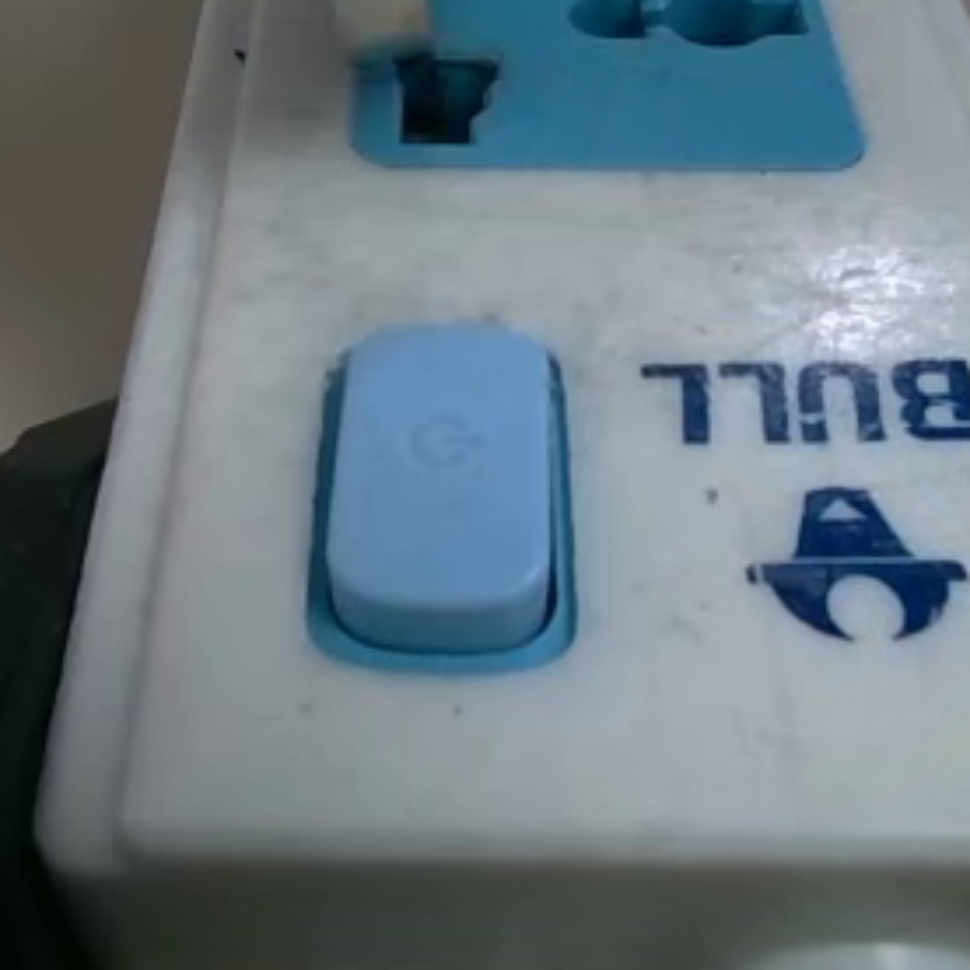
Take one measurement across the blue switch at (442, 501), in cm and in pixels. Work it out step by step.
Physical span: about 1.8 cm
Edges: (442, 323), (442, 670)
Apparent span = 670 - 323 = 347 px
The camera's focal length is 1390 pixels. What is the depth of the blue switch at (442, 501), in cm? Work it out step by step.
Distance from the camera = focal length * physical span / apparent span = 1390 * 1.8 / 347 = 7.2 cm
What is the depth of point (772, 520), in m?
0.07
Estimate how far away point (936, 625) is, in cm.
6.6
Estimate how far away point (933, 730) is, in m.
0.06
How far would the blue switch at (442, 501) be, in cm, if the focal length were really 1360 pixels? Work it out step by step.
Distance from the camera = focal length * physical span / apparent span = 1360 * 1.8 / 347 = 7.1 cm
